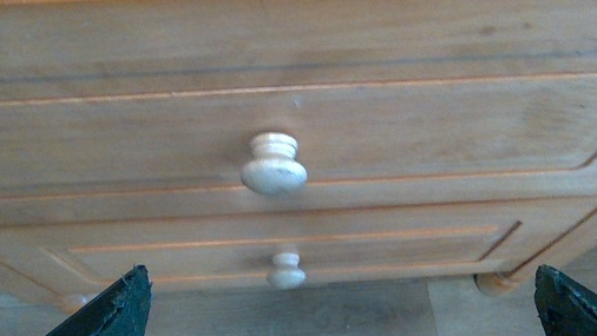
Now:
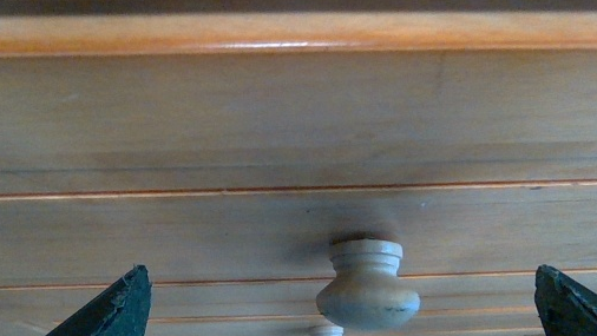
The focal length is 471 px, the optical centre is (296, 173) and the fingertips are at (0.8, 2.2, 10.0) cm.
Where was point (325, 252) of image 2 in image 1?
[247, 145]
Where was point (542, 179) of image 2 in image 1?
[361, 80]
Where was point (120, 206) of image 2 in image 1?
[113, 105]
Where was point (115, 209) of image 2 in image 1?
[110, 107]
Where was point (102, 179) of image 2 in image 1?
[101, 84]
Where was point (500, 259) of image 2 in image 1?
[377, 160]
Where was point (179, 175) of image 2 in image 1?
[145, 79]
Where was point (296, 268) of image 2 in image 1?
[236, 167]
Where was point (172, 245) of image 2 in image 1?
[148, 144]
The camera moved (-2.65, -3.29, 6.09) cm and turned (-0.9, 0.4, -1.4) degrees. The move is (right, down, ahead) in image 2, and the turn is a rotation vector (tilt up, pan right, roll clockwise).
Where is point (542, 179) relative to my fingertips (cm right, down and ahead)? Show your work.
Match in image 1: (361, 80)
Lens distortion: small
With the camera's turn undone = (361, 80) rotated by (0.9, -0.4, 1.4) degrees = (360, 74)
Disparity in x = 360 - 542 = -182 px
Pixels from centre = 360 - 296 = 64 px
Depth = (focal length * move right - pixels from centre * move ahead) / disparity = (471 * (-2.65) - 64 * 6.09) / (-182) = (-1248.15 - 389.76) / (-182) = -1637.91 / (-182) = 9.0 cm
Right of the camera = (x - centre x) * depth / focal length = (542 - 296) * 9.0 / 471 = 4.7 cm
Down from the camera = (y - centre y) * depth / focal length = (179 - 173) * 9.0 / 471 = 0.1 cm
From the fingertips = (right, down, depth) - fingertips = (4.7, 0.1, 9.0) - (0.8, 2.2, 10.0) = (3.9, -2.1, -1.0) cm
Between the fingers? no
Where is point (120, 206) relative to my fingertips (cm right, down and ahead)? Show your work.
Match in image 1: (113, 105)
Lens distortion: small
With the camera's turn undone = (113, 105) rotated by (0.9, -0.4, 1.4) degrees = (111, 93)
Disparity in y = 93 - 206 = -113 px
Pixels from centre = 93 - 173 = -80 px
Depth = (focal length * move down - pixels from centre * move ahead) / disparity = (471 * (-3.29) - (-80) * 6.09) / (-113) = (-1549.59 - (-487.2)) / (-113) = -1062.39 / (-113) = 9.4 cm
Right of the camera = (x - centre x) * depth / focal length = (120 - 296) * 9.4 / 471 = -3.5 cm
Down from the camera = (y - centre y) * depth / focal length = (206 - 173) * 9.4 / 471 = 0.7 cm
From the fingertips = (right, down, depth) - fingertips = (-3.5, 0.7, 9.4) - (0.8, 2.2, 10.0) = (-4.3, -1.5, -0.6) cm
Between the fingers? maybe
